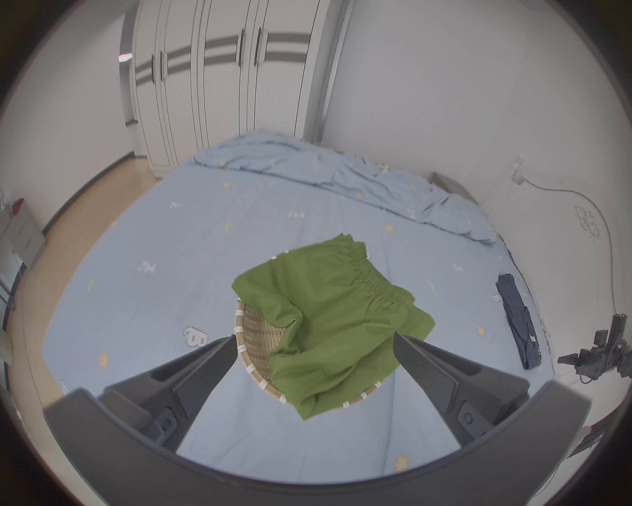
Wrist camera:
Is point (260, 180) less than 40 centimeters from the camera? No.
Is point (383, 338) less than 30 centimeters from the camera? Yes.
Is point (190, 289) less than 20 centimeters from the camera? No.
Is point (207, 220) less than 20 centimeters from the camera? No.
